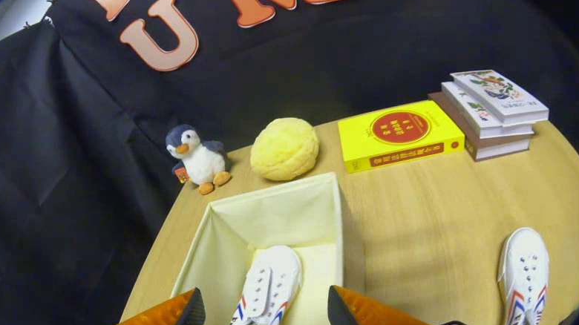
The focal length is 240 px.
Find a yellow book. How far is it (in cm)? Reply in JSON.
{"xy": [407, 133], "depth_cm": 43.1}
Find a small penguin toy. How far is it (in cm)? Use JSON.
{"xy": [197, 153], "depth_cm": 65.7}
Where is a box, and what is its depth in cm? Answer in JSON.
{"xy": [292, 214], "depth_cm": 33.3}
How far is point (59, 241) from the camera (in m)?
0.658
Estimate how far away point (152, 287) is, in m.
0.521
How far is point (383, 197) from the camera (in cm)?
40.3
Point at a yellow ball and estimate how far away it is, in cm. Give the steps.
Pixel: (286, 145)
Edge pixels: (251, 149), (318, 149)
Size in the image = 318 - 251 = 67 px
True size ≈ 14.9 cm
Depth = focal length · true size / size in the image = 240 · 14.9 / 67 = 53.4 cm
